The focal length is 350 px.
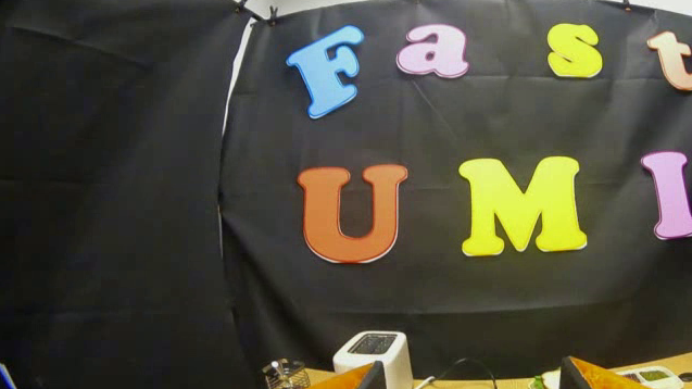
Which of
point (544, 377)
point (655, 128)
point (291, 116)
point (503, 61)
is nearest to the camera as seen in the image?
point (544, 377)

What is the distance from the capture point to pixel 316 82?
1.11m

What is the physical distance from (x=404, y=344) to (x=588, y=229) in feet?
1.93

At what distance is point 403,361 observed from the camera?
64.4 centimetres

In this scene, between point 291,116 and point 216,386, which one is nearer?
point 216,386

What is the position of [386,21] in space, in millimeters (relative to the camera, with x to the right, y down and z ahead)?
(83, -686, 1085)

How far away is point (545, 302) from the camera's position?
2.414 ft

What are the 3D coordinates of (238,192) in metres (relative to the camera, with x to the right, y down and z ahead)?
(-0.350, -0.010, 1.078)

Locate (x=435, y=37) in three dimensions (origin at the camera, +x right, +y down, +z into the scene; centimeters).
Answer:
(24.8, -59.4, 102.2)

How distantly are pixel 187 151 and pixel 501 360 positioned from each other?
1109 millimetres

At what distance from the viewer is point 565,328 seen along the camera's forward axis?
2.297 ft

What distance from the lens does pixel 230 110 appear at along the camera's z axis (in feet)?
3.83

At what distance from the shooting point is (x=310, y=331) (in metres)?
0.92

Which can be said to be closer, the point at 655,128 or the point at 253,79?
the point at 655,128

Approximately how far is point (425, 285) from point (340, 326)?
0.890ft

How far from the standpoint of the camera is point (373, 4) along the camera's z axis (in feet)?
3.67

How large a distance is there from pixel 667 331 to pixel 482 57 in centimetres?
110.0

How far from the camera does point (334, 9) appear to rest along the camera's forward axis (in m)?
1.17

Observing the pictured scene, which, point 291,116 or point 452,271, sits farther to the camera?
point 291,116

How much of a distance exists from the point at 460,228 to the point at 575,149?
42.4 cm

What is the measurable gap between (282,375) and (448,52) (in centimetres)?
108.9

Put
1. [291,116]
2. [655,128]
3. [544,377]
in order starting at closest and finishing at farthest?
1. [544,377]
2. [655,128]
3. [291,116]

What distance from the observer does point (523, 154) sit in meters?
0.86
